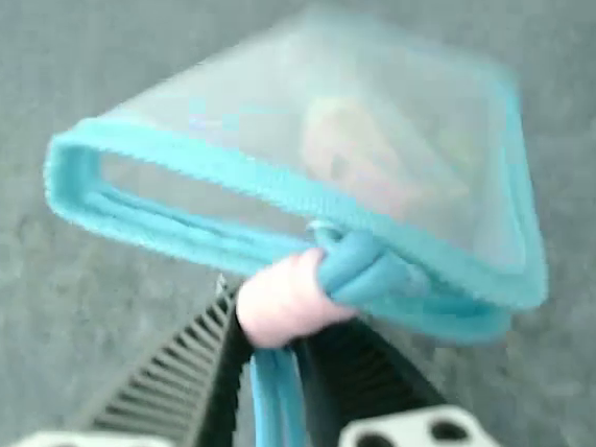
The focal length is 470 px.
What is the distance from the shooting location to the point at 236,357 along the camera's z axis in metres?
0.105

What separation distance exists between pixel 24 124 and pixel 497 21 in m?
0.260

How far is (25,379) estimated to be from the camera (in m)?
0.212

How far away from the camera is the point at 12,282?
0.753 ft

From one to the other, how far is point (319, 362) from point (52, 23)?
0.291 meters

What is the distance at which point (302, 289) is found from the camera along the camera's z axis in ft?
0.302

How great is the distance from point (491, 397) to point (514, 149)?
0.349 ft

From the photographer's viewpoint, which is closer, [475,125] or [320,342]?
[320,342]

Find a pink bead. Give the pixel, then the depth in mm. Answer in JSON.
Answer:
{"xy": [280, 300], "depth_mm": 96}

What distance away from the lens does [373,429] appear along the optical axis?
2.82 inches

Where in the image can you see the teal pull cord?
(363, 266)

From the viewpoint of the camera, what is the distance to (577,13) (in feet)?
0.776

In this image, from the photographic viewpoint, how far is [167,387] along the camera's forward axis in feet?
0.286

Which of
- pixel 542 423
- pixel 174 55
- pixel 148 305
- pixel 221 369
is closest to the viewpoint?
pixel 221 369

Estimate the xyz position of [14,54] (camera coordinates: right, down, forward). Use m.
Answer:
(-0.171, -0.101, 0.285)

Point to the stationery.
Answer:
(353, 151)

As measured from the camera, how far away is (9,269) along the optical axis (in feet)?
0.761

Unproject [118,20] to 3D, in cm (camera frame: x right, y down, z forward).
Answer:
(-10.7, -12.1, 28.2)

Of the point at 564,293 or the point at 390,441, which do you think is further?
the point at 564,293

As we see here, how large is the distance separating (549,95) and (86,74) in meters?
0.246
